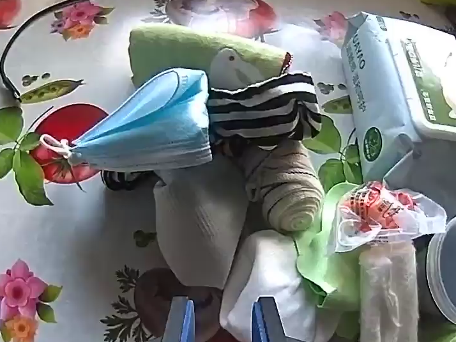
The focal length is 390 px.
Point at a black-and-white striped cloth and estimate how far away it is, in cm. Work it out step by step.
Pixel: (273, 110)
Edge pixels: (257, 83), (271, 147)
Span in the image = √((271 − 257)² + (147 − 83)²) = 66 px
Actual span ≈ 3.4 cm
Depth = focal length × actual span / span in the image = 390 × 3.4 / 66 = 20.1 cm
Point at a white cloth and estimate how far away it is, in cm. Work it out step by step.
Pixel: (198, 203)
Edge pixels: (156, 226), (244, 220)
Span in the image = √((244 − 156)² + (226 − 220)²) = 88 px
Actual span ≈ 5.0 cm
Depth = focal length × actual span / span in the image = 390 × 5.0 / 88 = 22.2 cm
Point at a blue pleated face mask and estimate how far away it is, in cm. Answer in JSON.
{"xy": [159, 128], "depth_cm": 19.6}
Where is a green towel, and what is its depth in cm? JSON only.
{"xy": [159, 47], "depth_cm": 24.7}
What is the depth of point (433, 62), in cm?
24.2
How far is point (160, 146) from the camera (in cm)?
19.6
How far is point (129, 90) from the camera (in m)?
0.291
